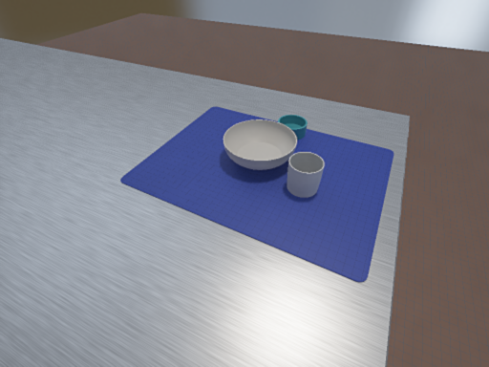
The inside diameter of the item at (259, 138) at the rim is 0.108 meters.
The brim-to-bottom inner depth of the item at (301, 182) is 0.042 meters.
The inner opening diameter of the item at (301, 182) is 0.043 meters.
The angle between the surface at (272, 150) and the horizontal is 2 degrees.
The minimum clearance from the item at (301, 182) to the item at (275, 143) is 0.012 meters.
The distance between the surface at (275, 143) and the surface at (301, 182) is 0.119 meters.
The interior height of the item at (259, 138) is 0.031 meters.
